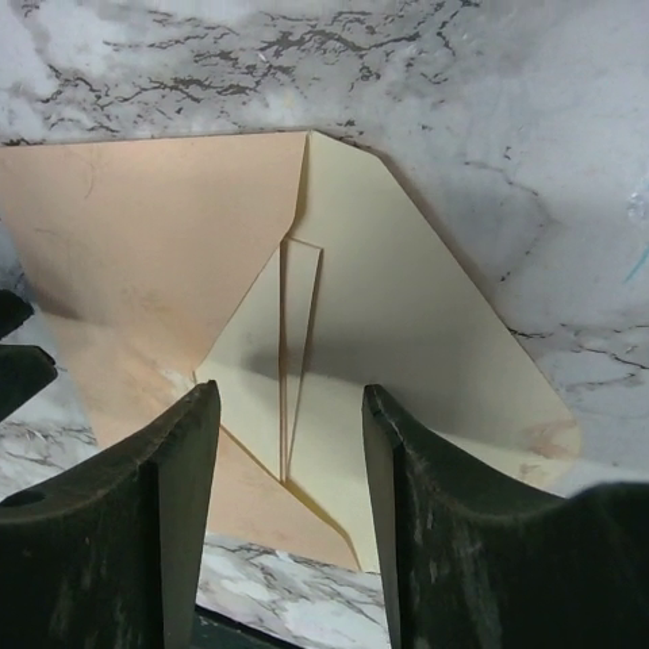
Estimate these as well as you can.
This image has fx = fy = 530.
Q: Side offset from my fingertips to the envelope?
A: About 0.2 in to the left, I think.
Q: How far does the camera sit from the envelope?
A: 5.5 in, roughly.
